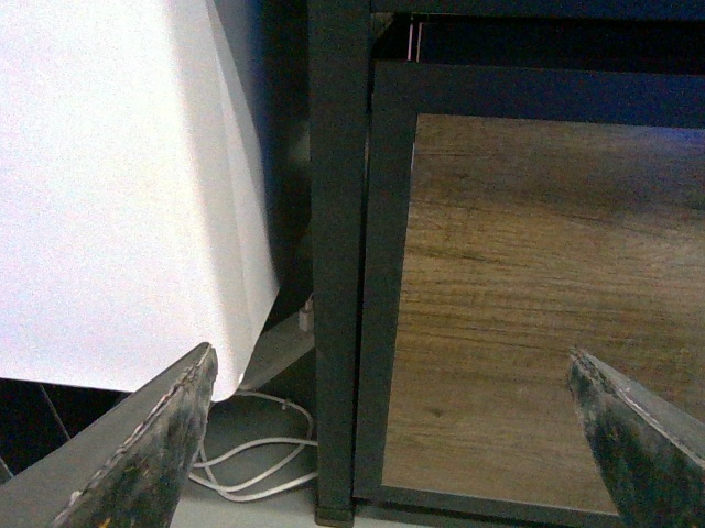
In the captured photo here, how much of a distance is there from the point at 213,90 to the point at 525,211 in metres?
0.233

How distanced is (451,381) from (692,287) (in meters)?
0.217

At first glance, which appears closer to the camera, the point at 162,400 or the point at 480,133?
the point at 162,400

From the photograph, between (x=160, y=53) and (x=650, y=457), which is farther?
(x=160, y=53)

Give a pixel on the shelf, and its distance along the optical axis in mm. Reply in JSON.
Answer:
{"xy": [337, 264], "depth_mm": 353}

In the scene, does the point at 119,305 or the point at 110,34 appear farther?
the point at 119,305

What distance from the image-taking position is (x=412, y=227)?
1.122 ft

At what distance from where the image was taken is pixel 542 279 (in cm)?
35.8

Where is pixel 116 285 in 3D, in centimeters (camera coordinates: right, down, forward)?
(-14.8, 1.1, 27.5)

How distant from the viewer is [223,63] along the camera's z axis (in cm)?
26.6

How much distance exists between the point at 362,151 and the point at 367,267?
3.81 inches

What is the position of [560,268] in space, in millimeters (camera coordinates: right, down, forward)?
(168, 1, 351)

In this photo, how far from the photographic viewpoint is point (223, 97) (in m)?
0.270

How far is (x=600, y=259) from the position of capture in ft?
1.125

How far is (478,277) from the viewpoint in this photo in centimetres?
36.3

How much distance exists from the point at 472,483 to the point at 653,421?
1.700 feet

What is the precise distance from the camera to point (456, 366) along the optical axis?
0.420 m

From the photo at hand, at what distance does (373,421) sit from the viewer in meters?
0.475
